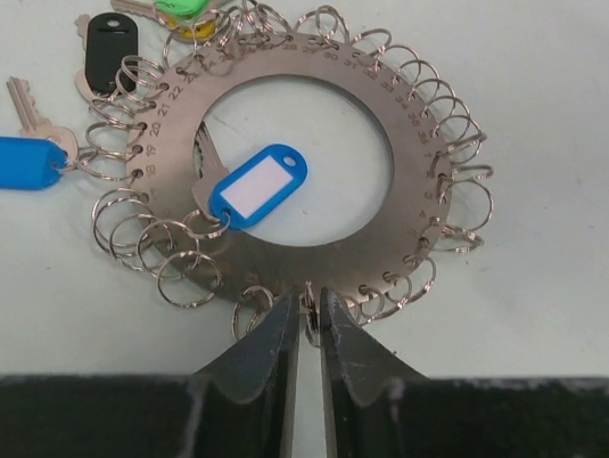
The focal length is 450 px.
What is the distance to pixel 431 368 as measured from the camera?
0.551 feet

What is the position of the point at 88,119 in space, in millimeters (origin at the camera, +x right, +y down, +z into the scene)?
(-95, -48, 197)

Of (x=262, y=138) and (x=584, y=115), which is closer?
(x=262, y=138)

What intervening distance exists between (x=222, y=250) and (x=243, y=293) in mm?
19

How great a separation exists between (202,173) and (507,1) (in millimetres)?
208

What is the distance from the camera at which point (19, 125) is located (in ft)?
0.63

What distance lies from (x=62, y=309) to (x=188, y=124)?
0.294ft

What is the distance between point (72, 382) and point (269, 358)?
0.181 feet

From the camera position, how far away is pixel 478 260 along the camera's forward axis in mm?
189

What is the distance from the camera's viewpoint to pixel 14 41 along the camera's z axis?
0.21 meters

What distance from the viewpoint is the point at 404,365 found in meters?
0.08

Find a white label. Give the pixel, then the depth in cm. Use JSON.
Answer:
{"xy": [261, 185], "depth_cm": 18.0}

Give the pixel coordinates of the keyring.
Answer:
(414,182)

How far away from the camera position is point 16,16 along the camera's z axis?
0.22 m

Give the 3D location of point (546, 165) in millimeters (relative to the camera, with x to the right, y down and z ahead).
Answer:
(118, -31, 214)

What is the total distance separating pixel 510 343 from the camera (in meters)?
0.18

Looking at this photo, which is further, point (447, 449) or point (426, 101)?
point (426, 101)

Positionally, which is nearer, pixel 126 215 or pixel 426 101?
pixel 126 215

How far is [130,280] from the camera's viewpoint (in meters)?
0.17
